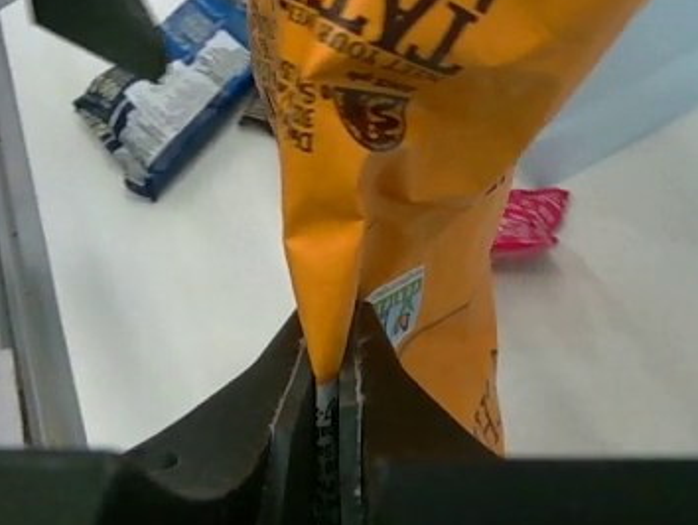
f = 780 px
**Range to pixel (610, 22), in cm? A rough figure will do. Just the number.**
11

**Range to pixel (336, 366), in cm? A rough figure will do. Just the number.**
11

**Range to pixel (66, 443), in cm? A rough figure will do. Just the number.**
50

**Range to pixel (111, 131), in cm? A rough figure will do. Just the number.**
59

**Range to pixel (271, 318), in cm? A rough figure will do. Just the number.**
49

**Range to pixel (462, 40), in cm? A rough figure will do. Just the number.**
10

